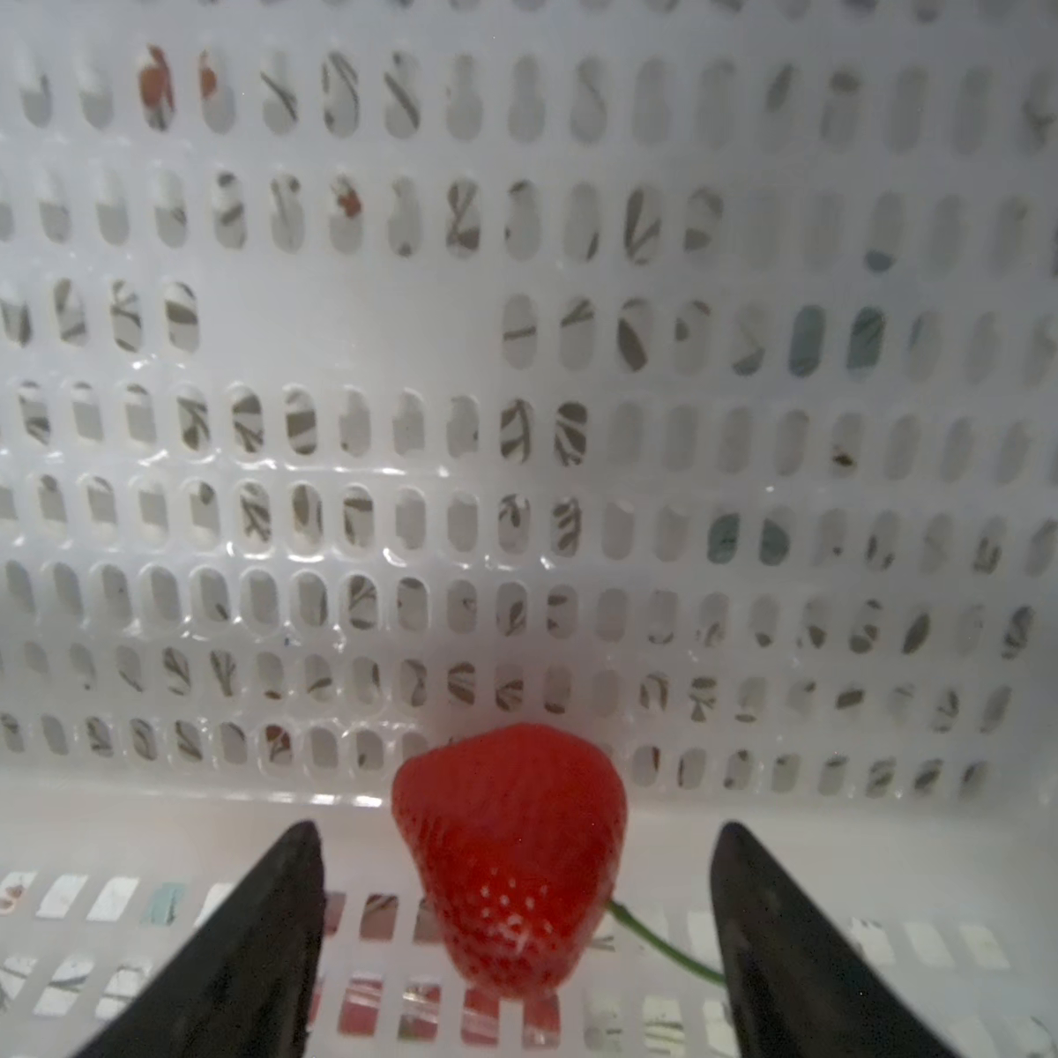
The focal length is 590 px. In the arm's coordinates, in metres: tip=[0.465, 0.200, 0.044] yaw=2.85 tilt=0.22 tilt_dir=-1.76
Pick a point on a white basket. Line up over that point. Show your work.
White basket: at (771, 391)
Going straight down, the gripper lands at: (532, 741)
Error right in the picture ≈ 0.040 m
Error up in the picture ≈ 0.067 m
Picture right, in the arm's axes = (cos(yaw), sin(yaw)) = (cos(2.85), sin(2.85)) = (-0.958, 0.287)
Picture up, in the arm's axes = (-sin(yaw), cos(yaw)) = (-0.287, -0.958)
Move = error right · picture right + error up · picture up = 0.040 · (-0.958, 0.287) + 0.067 · (-0.287, -0.958) = (-0.058, -0.053) m
Goal = tip + move = (0.465, 0.200) + (-0.058, -0.053) = (0.407, 0.147) m
Distance to move = √((-0.058)² + (-0.053)²) = 0.079 m
Lined up to begin with (within 0.02 m)? 0.079 ≥ 0.02, so no
